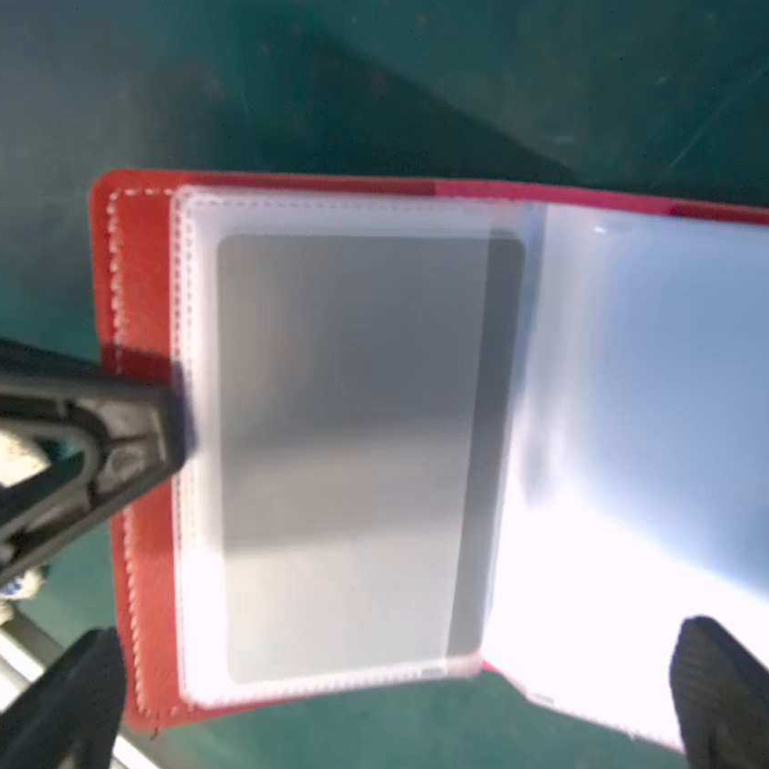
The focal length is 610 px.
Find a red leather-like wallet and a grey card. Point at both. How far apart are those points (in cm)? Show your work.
Red leather-like wallet: at (146, 562), depth ≈ 10.8 cm
Grey card: at (354, 449), depth ≈ 10.9 cm
Offset across the image ≈ 4.1 cm
Depth offset = 10.9 − 10.8 = 0.1 cm
Straight-line distance = √(offset across the image² + depth offset²) = √(4.1² + 0.1²) = 4.1 cm
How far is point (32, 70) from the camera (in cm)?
16.1
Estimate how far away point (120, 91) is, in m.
0.15
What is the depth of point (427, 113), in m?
0.12
